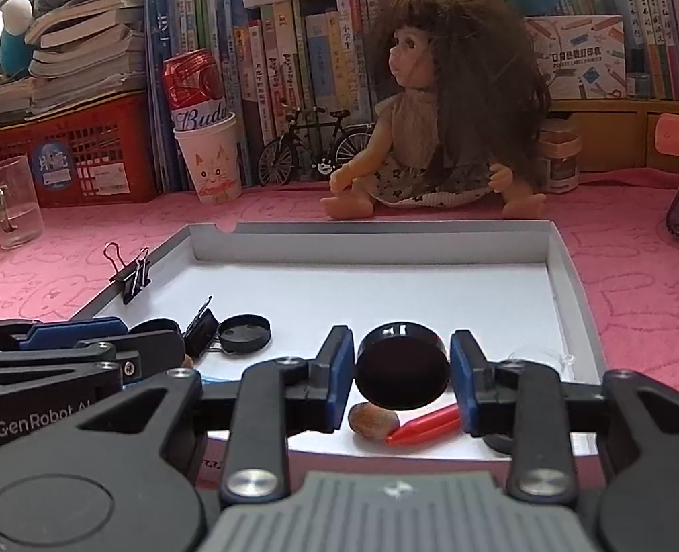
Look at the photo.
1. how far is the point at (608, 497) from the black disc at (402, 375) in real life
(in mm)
About 96 mm.
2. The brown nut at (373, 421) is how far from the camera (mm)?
Estimated at 219 mm.
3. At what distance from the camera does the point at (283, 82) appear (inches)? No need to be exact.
Approximately 23 in.
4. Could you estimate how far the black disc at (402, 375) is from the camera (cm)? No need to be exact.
Somewhere near 15 cm.
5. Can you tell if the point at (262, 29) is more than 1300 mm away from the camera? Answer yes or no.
No.
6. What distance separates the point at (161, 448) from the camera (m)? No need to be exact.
0.07 m or so.
